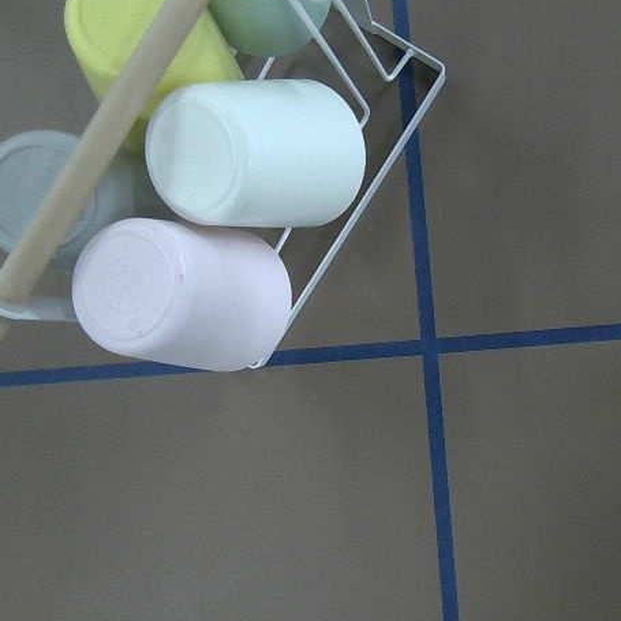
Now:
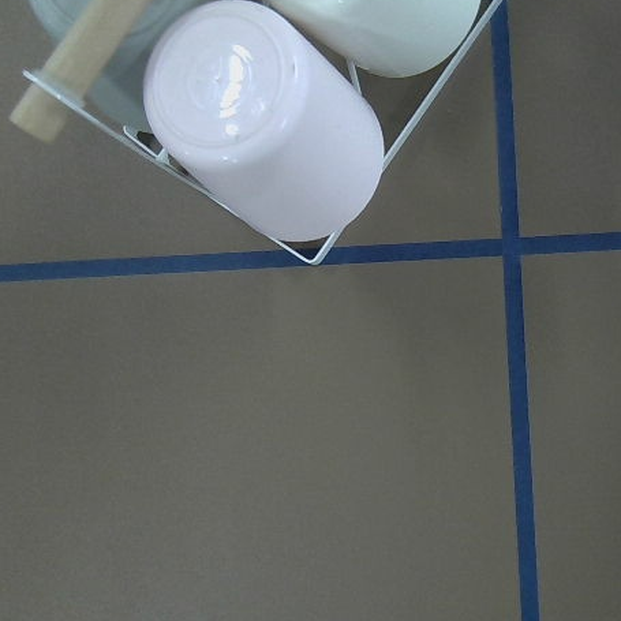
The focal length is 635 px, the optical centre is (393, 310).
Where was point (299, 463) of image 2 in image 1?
[253, 540]
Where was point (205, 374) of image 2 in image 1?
[170, 464]
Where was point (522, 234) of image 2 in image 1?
[438, 335]
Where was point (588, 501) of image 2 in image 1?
[504, 571]
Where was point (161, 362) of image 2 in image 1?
[133, 454]
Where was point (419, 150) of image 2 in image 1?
[346, 264]
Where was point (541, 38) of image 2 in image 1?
[449, 161]
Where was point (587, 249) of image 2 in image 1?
[496, 347]
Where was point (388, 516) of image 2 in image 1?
[330, 585]
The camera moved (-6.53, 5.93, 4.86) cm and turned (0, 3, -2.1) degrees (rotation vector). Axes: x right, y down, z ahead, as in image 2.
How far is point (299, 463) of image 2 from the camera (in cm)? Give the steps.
Match in image 1: (253, 540)
Lens distortion: small
With the camera's turn undone = (253, 540) rotated by (0, -3, 2.1) degrees = (209, 537)
Shift in x = 209 - 299 = -90 px
Pixels from centre = 209 - 393 = -184 px
Depth = (focal length × move right - pixels from centre × move ahead) / shift = (635 × (-6.53) - (-184) × 4.86) / (-90) = (-4146.55 - (-894.24)) / (-90) = -3252.31 / (-90) = 36.1 cm
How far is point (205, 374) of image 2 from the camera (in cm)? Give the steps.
Match in image 1: (170, 464)
Lens distortion: small
With the camera's turn undone = (170, 464) rotated by (0, -3, 2.1) degrees = (126, 458)
Shift in y = 458 - 374 = 84 px
Pixels from centre = 458 - 310 = 148 px
Depth = (focal length × move down - pixels from centre × move ahead) / shift = (635 × 5.93 - 148 × 4.86) / 84 = (3765.55 - 719.28) / 84 = 3046.27 / 84 = 36.3 cm
